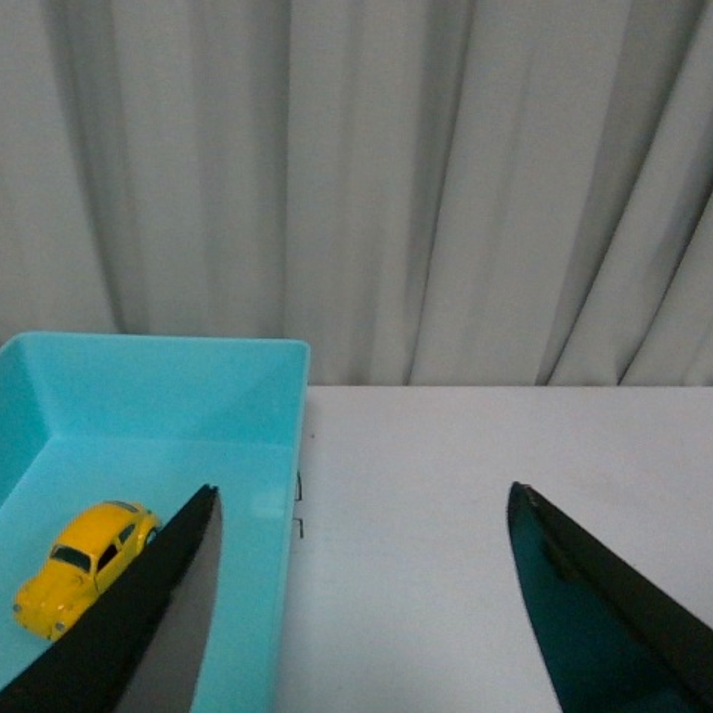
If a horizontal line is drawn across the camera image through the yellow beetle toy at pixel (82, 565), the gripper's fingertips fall above it.
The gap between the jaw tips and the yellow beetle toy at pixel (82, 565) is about 307 mm.
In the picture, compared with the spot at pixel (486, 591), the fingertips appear higher.
